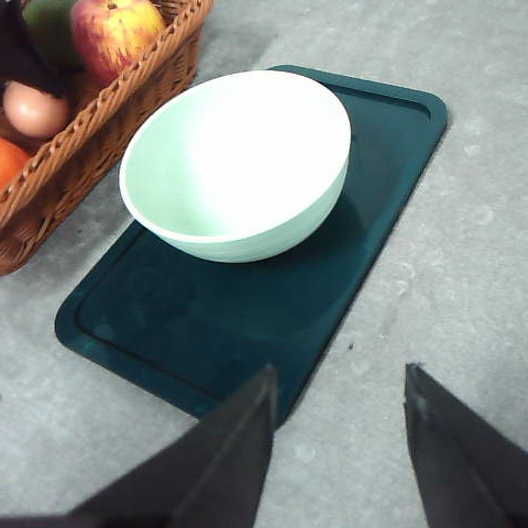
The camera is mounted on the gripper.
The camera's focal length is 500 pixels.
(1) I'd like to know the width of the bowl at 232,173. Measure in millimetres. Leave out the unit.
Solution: 131
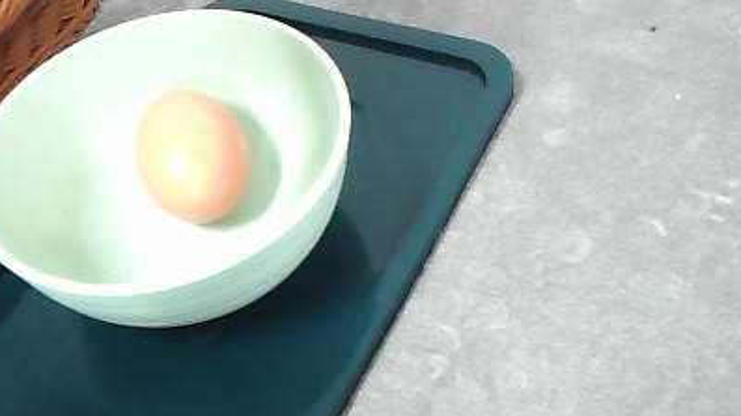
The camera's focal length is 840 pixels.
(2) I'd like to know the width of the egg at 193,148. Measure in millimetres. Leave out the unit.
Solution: 45
